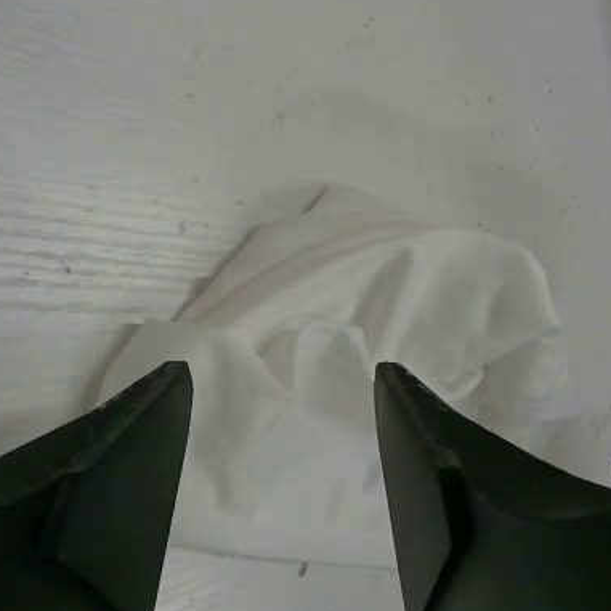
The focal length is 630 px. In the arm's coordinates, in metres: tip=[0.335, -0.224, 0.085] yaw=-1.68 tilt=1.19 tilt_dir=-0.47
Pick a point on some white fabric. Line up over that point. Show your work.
White fabric: at (345, 286)
Where the gripper would land: (140, 388)
Gap right in the picture: about 0.066 m
Gap up in the picture: about 0.038 m
Picture right, in the arm's axes = (cos(yaw), sin(yaw)) = (cos(-1.68), sin(-1.68)) = (-0.109, -0.994)
Picture up, in the arm's axes = (-sin(yaw), cos(yaw)) = (0.994, -0.109)
Move = gap right * picture right + gap up * picture up = 0.066 * (-0.109, -0.994) + 0.038 * (0.994, -0.109) = (0.031, -0.070) m
Target = tip + move = (0.335, -0.224) + (0.031, -0.070) = (0.366, -0.294) m
Distance to move = sqrt(0.031^2 + (-0.070)^2) = 0.077 m
Lined up before moving (within 0.02 m)? 0.077 >= 0.02, so no
